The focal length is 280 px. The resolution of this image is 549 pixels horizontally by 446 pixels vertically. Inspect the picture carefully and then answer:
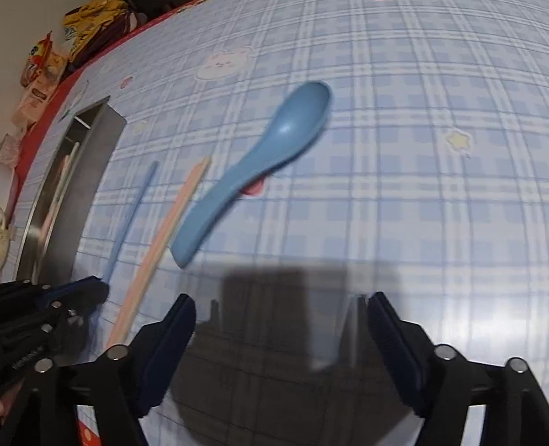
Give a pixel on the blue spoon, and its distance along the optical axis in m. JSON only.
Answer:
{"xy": [254, 165], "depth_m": 0.167}

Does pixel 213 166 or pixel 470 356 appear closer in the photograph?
pixel 470 356

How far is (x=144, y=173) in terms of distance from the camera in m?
0.23

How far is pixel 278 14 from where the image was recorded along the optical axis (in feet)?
0.83

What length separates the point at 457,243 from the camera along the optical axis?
12.1cm

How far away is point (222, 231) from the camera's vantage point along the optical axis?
0.17 metres

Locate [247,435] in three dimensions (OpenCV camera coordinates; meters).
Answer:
(-0.015, 0.118, 0.123)

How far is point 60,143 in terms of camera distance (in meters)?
0.27

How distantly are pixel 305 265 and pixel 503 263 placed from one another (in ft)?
0.35

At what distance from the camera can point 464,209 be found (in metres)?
0.12

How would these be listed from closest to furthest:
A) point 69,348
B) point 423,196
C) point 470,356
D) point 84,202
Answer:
1. point 470,356
2. point 423,196
3. point 69,348
4. point 84,202

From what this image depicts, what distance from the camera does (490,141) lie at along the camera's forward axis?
0.422 feet

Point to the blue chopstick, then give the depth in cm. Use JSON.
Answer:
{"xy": [130, 215], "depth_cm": 21.6}

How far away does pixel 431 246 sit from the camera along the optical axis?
0.413 ft

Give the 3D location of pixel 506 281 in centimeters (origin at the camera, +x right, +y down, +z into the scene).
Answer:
(11.6, 3.0, 10.3)

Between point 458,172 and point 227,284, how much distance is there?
148 millimetres

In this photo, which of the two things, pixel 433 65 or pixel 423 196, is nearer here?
pixel 423 196

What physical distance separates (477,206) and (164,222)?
0.20m

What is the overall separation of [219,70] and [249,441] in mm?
302
